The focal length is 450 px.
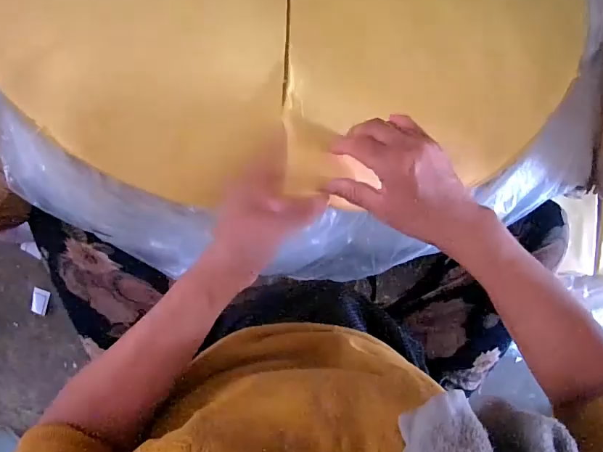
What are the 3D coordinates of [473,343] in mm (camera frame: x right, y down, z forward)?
(212, 144, 507)

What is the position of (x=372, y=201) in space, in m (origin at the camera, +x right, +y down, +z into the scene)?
(0.057, -0.019, 0.355)

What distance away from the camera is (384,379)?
348 mm

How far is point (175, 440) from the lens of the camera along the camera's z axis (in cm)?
25.3

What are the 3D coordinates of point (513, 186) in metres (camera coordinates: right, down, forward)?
(0.236, -0.040, 0.455)

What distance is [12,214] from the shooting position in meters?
0.416

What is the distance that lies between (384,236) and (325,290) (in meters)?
0.089

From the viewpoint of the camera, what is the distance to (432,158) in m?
0.331

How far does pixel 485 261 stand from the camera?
32.4 cm

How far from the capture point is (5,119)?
36.9 cm

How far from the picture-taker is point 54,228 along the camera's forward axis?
1.462 feet

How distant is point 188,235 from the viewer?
41.1cm

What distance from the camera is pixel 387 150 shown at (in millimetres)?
338
